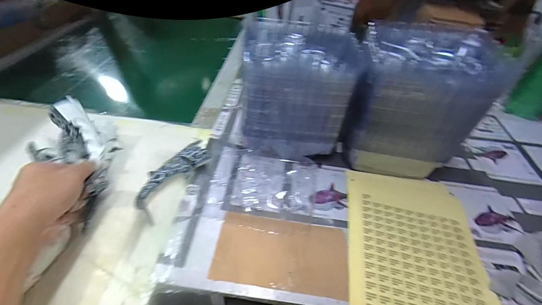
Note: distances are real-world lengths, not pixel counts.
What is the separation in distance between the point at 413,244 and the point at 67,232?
54.5cm

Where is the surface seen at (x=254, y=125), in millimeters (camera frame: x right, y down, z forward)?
(-32, -52, 499)

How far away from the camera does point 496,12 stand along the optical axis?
32.99 inches

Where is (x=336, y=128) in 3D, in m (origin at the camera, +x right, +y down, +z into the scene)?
(0.123, -0.045, 0.485)

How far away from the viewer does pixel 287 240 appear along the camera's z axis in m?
0.426

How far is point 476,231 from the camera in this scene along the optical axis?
47.2cm

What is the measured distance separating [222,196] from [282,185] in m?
0.114

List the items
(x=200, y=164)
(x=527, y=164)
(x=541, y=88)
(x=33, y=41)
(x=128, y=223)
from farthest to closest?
(x=33, y=41) > (x=541, y=88) > (x=527, y=164) > (x=200, y=164) > (x=128, y=223)

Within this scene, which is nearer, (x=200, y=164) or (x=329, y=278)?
(x=329, y=278)

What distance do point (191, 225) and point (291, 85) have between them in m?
0.281

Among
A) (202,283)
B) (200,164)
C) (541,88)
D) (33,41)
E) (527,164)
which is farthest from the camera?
(33,41)

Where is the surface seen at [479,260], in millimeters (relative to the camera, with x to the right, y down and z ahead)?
(344, 179, 427)

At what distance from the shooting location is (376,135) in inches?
18.65

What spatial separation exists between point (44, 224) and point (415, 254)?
20.02 inches

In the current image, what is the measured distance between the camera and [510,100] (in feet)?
2.638

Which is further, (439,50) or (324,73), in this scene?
(439,50)

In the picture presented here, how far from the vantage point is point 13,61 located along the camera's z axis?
77.5cm

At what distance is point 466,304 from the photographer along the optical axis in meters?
0.374

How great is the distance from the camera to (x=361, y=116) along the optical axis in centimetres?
47.2

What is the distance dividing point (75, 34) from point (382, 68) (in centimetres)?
107.5

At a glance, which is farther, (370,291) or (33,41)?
(33,41)

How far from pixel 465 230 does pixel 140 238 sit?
556 mm

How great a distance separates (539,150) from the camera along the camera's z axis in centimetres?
65.2
